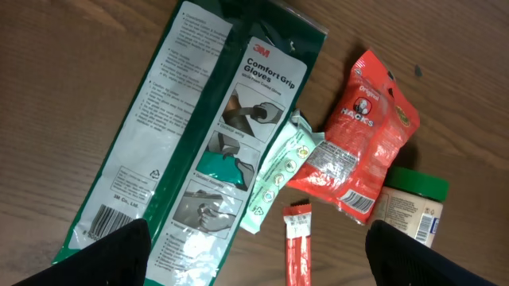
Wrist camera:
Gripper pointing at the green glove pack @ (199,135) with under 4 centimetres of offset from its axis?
No.
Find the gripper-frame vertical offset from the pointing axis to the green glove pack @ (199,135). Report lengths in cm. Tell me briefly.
The gripper should go 2.2 centimetres down.
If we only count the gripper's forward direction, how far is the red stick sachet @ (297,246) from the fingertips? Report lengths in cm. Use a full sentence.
The forward distance from the fingertips along the gripper's axis to the red stick sachet @ (297,246) is 13.9 centimetres.
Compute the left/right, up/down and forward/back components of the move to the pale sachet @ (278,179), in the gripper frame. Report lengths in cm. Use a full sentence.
The gripper should go 2.3 centimetres right, 7.2 centimetres down and 14.3 centimetres forward.
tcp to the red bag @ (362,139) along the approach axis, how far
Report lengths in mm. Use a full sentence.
Ignoring sideways offset, the red bag @ (362,139) is ahead of the fingertips along the gripper's axis by 167 millimetres.
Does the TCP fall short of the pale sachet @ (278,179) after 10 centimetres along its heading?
Yes.
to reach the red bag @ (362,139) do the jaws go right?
Yes.
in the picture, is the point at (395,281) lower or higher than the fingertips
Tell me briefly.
In the picture, the point at (395,281) appears lower than the fingertips.
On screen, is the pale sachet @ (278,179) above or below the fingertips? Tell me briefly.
The pale sachet @ (278,179) appears above the fingertips in the picture.
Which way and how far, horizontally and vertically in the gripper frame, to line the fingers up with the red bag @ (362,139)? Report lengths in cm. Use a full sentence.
It's 10.8 centimetres right and 4.0 centimetres down in the gripper's frame.
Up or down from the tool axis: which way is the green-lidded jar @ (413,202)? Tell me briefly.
The gripper should go down.
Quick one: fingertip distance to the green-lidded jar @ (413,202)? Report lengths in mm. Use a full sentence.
The gap between the jaw tips and the green-lidded jar @ (413,202) is about 236 millimetres.
